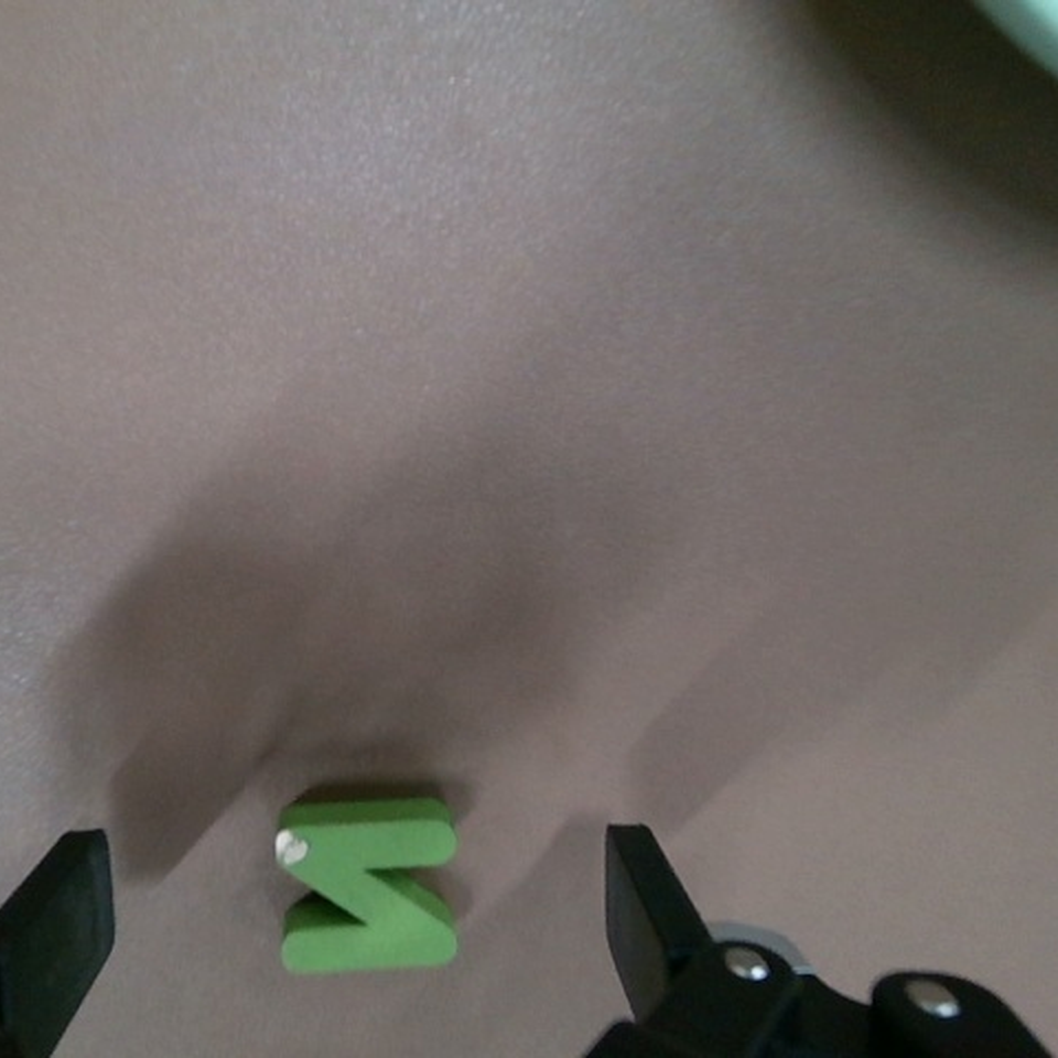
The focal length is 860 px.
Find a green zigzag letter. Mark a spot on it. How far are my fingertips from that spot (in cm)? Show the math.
Where the fingertips would meet: at (358, 843), depth ≈ 16.4 cm
Green zigzag letter: at (369, 889), depth ≈ 15.1 cm
Ahead = object depth − fingertip depth = 15.1 − 16.4 = -1.3 cm
Right of the fingertips ≈ 0.3 cm
Down from the fingertips ≈ 0.4 cm
Distance = √(ahead² + right² + down²) = √((-1.3)² + 0.3² + 0.4²) = 1.4 cm
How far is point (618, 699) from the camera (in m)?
0.155
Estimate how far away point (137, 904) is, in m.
0.157
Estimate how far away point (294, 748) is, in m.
0.153
